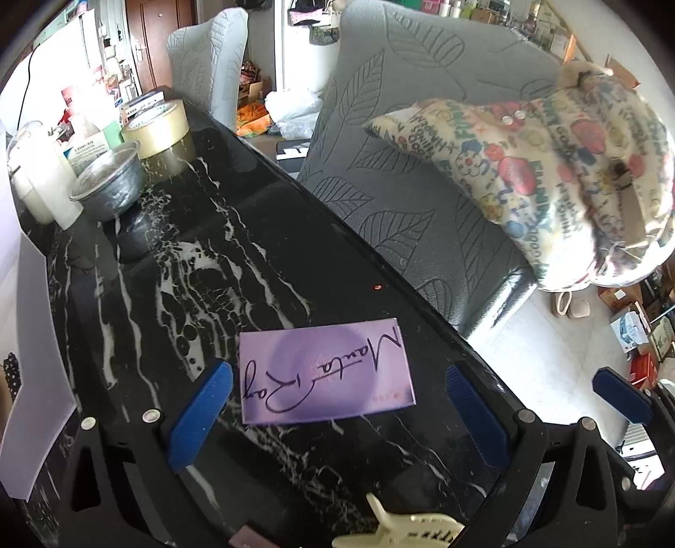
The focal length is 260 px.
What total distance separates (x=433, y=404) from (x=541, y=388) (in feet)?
3.750

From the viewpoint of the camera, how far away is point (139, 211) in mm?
201

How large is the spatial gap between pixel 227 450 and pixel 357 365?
89 mm

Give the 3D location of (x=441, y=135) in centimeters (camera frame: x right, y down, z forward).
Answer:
(8.9, -12.7, 18.0)

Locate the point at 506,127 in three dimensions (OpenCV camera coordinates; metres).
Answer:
(0.150, -0.139, 0.159)

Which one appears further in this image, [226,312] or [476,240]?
[476,240]

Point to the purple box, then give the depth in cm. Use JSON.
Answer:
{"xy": [325, 371], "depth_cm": 12.6}

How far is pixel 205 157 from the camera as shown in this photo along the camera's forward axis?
247mm

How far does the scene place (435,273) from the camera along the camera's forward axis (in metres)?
0.305

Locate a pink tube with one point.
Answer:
[249,541]

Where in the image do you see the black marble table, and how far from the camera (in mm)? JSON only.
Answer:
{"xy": [295, 261], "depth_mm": 179}

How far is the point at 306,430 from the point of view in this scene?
12.4cm

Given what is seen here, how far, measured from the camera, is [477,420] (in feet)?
0.244

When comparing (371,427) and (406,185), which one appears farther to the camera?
(406,185)

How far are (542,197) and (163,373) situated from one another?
0.298 m

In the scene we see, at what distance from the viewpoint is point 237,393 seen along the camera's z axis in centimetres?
13.1

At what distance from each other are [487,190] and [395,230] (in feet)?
0.537

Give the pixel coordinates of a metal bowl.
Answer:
(110,184)

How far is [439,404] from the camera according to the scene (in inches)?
5.30

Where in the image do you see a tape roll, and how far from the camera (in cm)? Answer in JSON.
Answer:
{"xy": [158, 129], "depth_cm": 23.5}

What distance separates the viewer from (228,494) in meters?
0.099

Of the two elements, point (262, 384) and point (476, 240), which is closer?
point (262, 384)

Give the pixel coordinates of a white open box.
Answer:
(36, 358)
